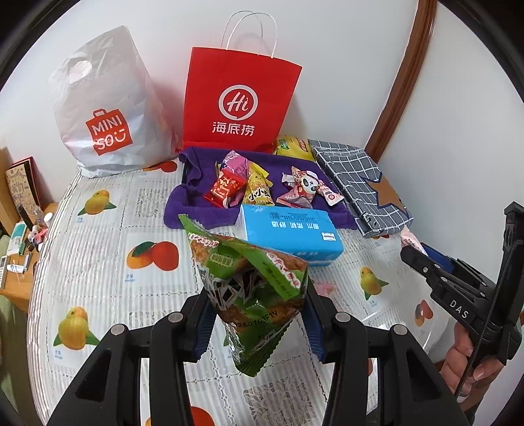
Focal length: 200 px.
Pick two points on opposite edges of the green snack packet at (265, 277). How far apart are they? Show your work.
Physical size ≈ 4.7 cm
Edges: (208, 299), (306, 262)
Size in the image = √((306 - 208)² + (299 - 262)²) = 105 px
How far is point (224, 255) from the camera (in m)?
0.082
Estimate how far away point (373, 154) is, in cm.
68.9
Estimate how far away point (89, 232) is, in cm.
25.4
